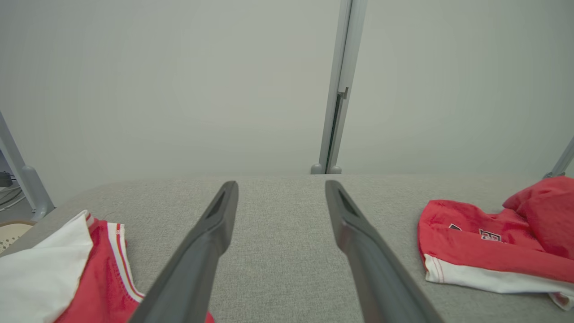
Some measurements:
Tell me if the surface at (x=508, y=50) is nearer to the camera than 37 cm. (Y/N)

N

What is the distance between the camera and the surface at (x=202, y=274)? I need it in centimetres.

6.5 cm

How far away does the surface at (x=219, y=35) sit from the point where this was shot? I need it in centimetres.

58.2 cm

The surface at (x=231, y=32) — depth? I need it in centimetres.

58.2 cm

Which one is deeper in the image, the surface at (x=304, y=308) or the surface at (x=324, y=60)?

The surface at (x=324, y=60)

Work out how far the surface at (x=315, y=264) is from the camera's viewpoint. I need it in centimetres.

24.6 cm

